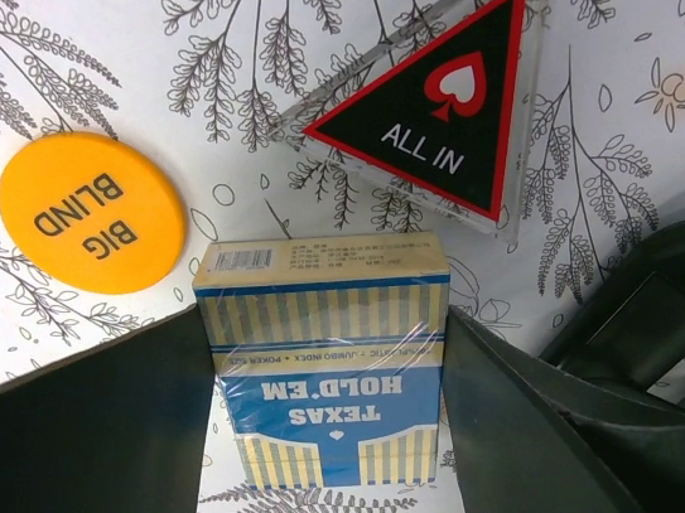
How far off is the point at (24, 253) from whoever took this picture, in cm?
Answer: 13.7 centimeters
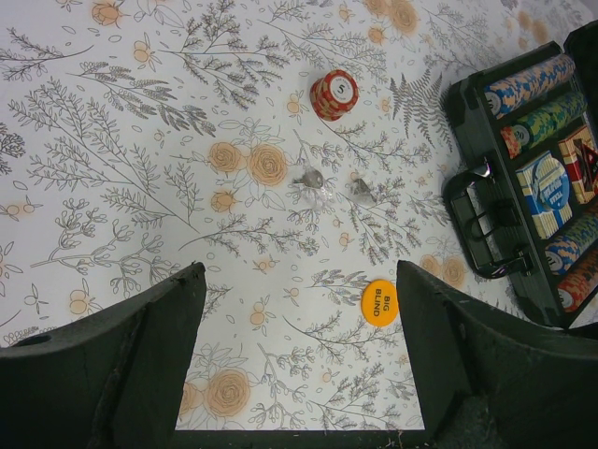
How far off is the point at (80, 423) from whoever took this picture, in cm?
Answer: 6.8 centimeters
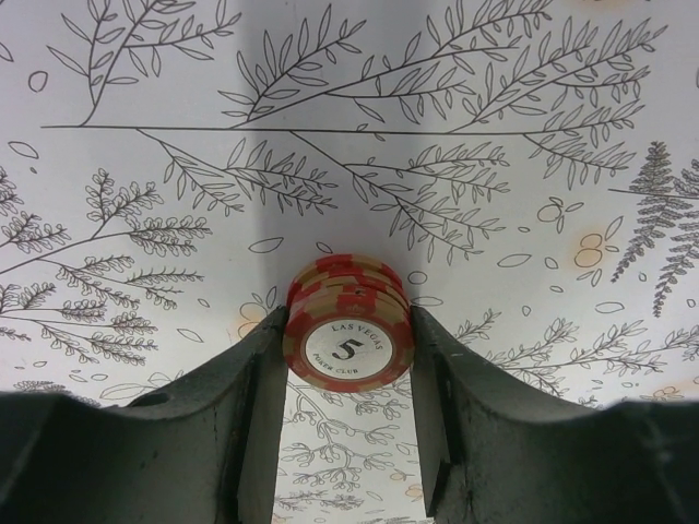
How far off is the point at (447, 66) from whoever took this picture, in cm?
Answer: 10.4 centimeters
